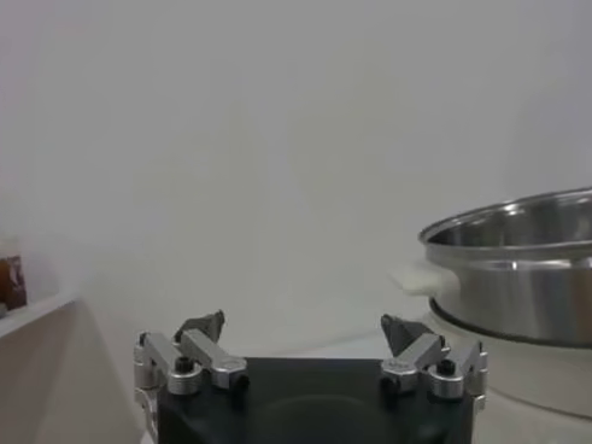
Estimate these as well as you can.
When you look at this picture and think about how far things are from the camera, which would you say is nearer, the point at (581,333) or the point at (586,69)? point at (581,333)
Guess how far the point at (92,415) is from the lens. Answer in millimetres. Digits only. 778
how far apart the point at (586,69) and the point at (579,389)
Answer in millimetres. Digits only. 648
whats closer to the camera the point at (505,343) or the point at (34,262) point at (505,343)
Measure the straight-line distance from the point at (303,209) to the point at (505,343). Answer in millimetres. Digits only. 459
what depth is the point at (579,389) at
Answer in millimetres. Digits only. 296
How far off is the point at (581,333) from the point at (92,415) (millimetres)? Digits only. 844
